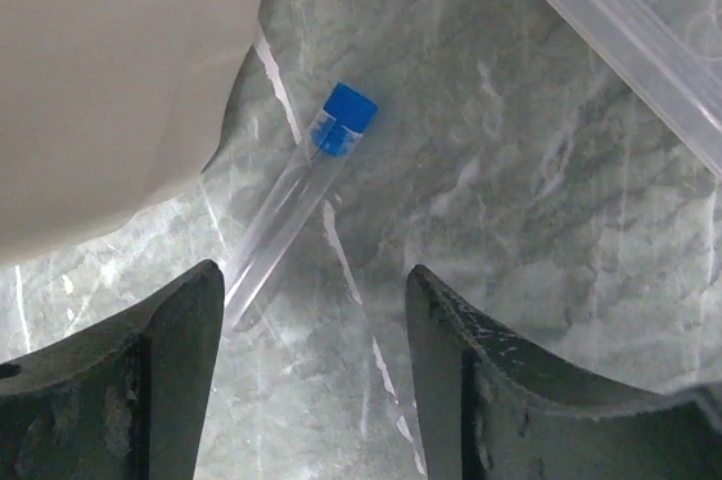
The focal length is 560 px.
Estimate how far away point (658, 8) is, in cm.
12.6
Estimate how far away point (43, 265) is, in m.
0.197
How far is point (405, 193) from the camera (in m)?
0.151
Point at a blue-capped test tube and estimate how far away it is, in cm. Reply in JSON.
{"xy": [347, 113], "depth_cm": 14.3}
